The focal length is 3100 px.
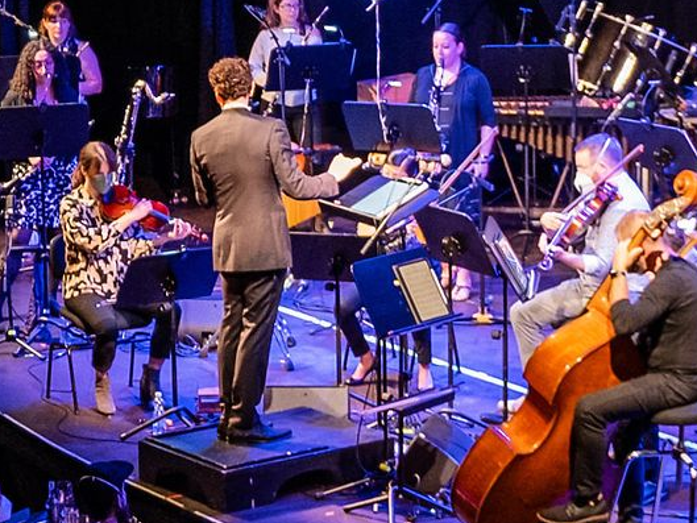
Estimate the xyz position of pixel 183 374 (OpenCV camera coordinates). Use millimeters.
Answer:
(-1048, 721, 19695)

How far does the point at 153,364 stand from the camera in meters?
18.2

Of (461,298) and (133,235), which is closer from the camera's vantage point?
(133,235)

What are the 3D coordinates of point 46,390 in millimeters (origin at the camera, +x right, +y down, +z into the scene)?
(-1852, 792, 19000)

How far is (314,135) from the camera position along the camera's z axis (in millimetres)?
27267

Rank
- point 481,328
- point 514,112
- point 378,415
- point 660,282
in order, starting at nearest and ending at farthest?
point 660,282 < point 378,415 < point 481,328 < point 514,112

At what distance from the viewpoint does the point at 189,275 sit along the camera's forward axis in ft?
55.6

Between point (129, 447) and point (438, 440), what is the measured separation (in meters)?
2.56

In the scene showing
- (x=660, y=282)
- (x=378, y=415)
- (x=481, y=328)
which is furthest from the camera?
(x=481, y=328)

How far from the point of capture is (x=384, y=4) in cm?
2989

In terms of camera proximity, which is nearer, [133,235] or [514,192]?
[133,235]

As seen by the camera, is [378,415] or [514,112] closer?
[378,415]

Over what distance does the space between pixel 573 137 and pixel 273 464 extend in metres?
10.3

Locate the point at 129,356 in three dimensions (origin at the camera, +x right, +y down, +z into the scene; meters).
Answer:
(-1.46, 0.63, 20.71)

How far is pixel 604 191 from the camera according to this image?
16.0 metres

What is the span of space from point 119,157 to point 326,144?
5962 millimetres

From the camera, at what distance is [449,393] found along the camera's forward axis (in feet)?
48.3

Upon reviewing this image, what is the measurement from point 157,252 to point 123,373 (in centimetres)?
233

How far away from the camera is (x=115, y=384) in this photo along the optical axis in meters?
19.4

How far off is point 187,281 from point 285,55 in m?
5.86

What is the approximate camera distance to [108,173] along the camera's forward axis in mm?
17817

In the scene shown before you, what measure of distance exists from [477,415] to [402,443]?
2.14 m

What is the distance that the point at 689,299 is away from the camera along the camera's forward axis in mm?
13342
